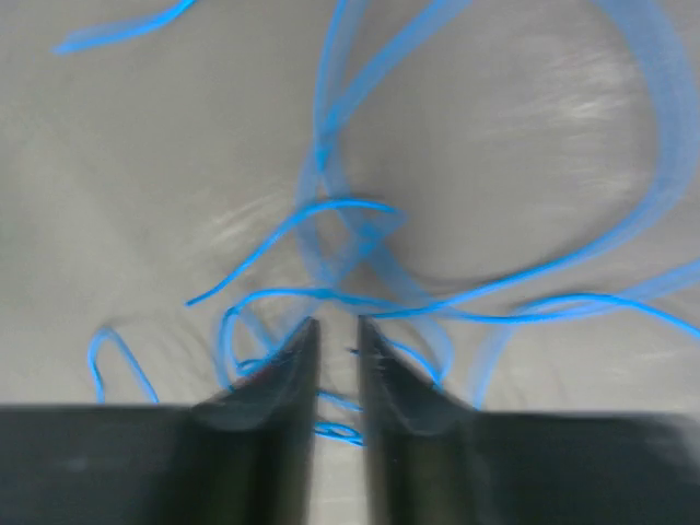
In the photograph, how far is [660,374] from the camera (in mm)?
145

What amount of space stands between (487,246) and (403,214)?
0.029 m

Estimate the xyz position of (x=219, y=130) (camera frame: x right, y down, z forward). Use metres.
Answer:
(-0.042, -0.043, 0.137)

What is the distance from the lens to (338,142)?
0.131 metres

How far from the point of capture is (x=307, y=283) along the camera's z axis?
158 mm

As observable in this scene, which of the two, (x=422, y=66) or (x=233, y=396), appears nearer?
(x=233, y=396)

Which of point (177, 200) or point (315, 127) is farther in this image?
point (177, 200)

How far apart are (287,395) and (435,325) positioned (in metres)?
0.085

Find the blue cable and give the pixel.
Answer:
(330, 205)

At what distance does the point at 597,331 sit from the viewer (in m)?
0.142

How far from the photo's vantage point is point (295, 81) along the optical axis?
0.125m

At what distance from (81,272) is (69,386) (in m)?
0.080

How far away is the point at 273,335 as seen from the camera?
0.173 m

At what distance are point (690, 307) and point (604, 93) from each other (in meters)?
0.073

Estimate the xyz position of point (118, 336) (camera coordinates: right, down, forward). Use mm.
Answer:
(-106, 32, 194)

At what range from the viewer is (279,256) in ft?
0.508

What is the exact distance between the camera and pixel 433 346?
6.27 inches

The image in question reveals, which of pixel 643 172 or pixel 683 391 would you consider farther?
pixel 683 391
